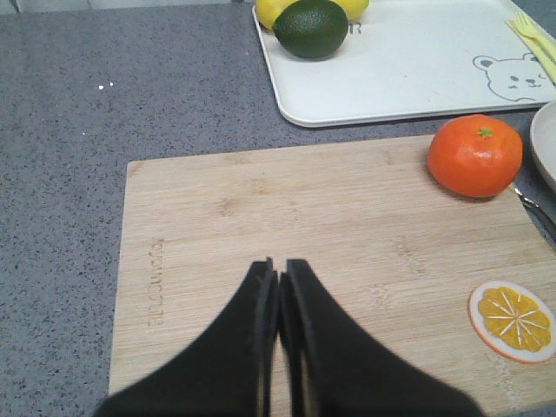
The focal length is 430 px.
Please say whether the orange at x=475, y=151 lies to the right of the robot's hand. (yes/no)
yes
Please say whether the wooden cutting board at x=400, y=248 lies to the right of the robot's hand. (yes/no)
yes
Please say whether the plate at x=543, y=126 lies to the right of the robot's hand. (yes/no)
yes
How far forward, along the gripper's axis, is the orange at x=475, y=151 from the tips of the jaws in metres?
0.228
